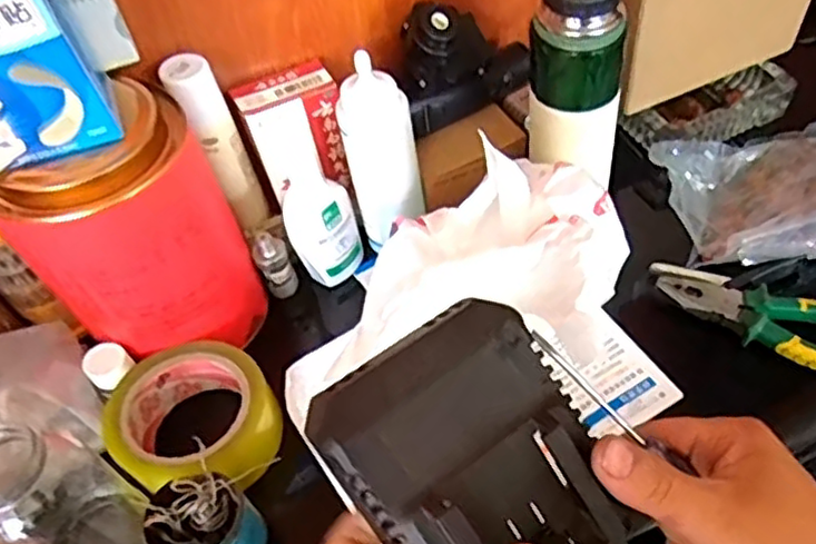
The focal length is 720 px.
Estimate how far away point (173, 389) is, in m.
0.47
